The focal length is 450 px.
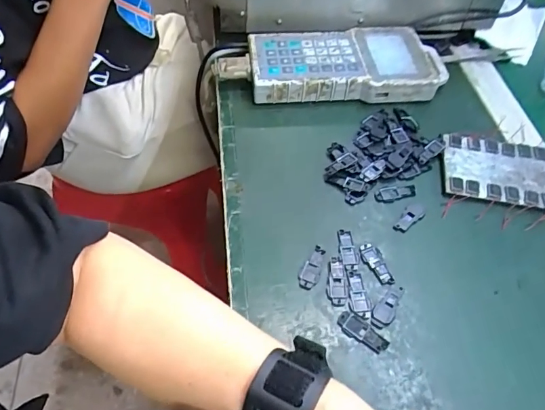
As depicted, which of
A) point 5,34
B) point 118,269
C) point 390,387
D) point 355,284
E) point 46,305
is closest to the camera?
point 46,305

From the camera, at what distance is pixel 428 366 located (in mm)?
327

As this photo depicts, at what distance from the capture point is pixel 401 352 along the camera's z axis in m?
0.332

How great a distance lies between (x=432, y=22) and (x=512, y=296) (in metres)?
0.352

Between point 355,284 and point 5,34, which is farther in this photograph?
point 5,34

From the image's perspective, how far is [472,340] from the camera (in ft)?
1.118

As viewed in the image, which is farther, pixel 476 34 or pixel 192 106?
pixel 192 106

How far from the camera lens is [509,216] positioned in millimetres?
407

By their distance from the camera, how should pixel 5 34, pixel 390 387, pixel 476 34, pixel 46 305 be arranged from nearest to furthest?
1. pixel 46 305
2. pixel 390 387
3. pixel 5 34
4. pixel 476 34

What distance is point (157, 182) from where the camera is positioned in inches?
28.96

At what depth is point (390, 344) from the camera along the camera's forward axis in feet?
1.098

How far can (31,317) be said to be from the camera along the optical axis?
22.5cm

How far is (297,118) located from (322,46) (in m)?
0.095

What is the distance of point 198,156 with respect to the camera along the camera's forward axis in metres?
0.680

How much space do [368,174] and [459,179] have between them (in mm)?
86

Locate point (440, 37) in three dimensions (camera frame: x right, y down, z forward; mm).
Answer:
(214, -212, 566)

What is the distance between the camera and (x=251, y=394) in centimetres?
23.7

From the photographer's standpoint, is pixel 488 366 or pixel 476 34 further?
pixel 476 34

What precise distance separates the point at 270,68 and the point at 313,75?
47 mm

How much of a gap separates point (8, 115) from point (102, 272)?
335 millimetres

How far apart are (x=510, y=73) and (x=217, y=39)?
1.225 feet

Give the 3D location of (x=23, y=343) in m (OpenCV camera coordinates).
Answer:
(-0.133, 0.074, 0.238)

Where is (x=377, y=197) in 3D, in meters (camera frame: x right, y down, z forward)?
(0.099, -0.007, 0.417)
